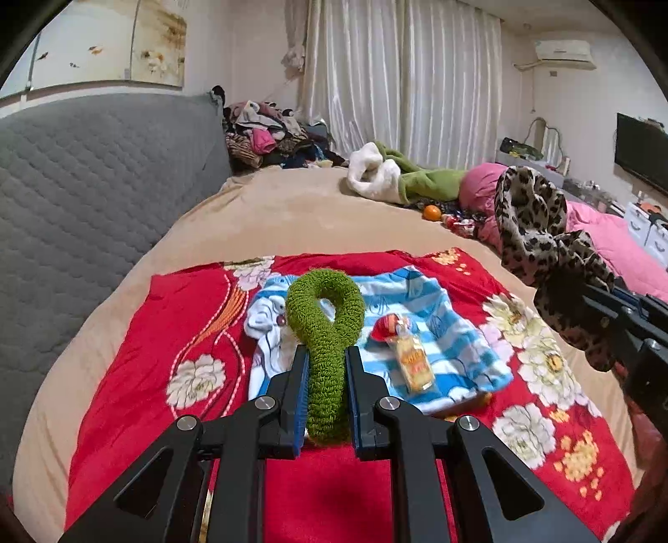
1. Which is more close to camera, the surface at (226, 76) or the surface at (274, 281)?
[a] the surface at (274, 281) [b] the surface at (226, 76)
[a]
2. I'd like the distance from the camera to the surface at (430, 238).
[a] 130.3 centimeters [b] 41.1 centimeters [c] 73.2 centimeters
[c]
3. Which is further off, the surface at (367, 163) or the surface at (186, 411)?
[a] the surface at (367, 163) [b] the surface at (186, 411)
[a]
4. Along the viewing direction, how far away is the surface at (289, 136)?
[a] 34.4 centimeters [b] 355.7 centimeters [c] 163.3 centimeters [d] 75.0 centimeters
[c]
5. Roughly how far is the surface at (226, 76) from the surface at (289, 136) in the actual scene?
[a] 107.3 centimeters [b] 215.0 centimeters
[a]
